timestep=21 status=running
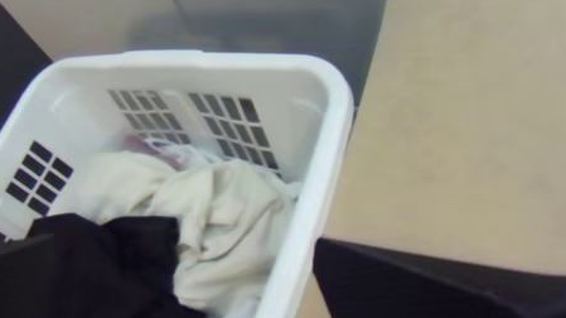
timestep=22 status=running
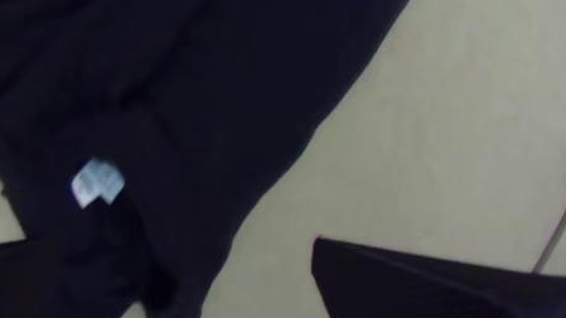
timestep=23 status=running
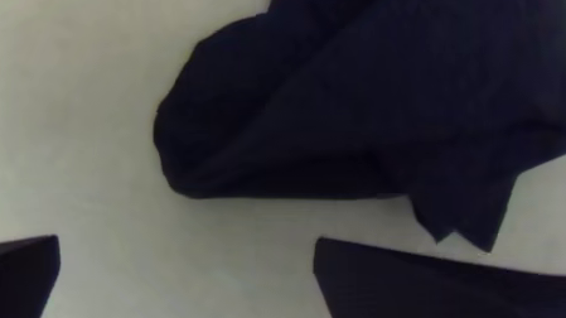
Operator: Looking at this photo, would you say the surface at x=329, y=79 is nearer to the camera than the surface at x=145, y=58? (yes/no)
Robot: Yes
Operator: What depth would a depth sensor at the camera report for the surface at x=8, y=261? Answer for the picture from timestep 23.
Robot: 2.8 inches
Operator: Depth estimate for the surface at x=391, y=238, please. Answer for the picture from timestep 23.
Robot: 7.0 inches
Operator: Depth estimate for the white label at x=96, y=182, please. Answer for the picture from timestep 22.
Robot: 8.3 inches
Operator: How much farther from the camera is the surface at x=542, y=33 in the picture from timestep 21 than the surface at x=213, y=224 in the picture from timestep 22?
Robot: 3.3 inches
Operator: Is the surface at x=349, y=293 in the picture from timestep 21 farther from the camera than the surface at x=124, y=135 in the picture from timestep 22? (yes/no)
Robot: No
